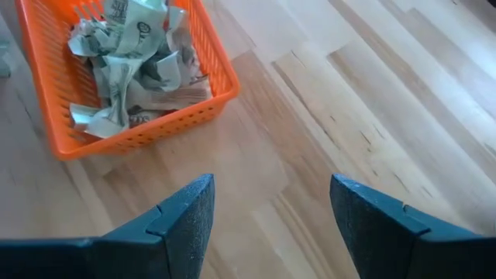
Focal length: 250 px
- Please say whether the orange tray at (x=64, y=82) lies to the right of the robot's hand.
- no
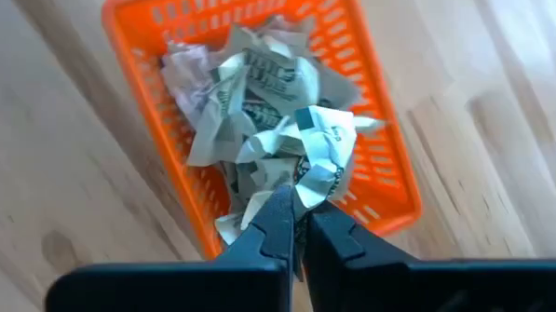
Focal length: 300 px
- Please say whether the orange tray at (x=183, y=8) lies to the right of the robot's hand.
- no
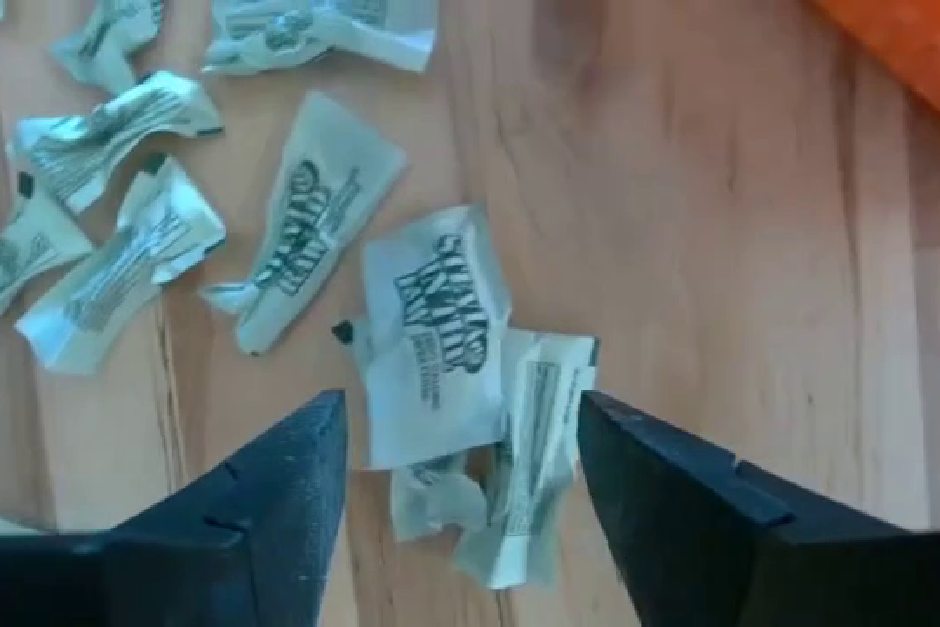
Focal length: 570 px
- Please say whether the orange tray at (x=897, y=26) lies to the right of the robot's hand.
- yes
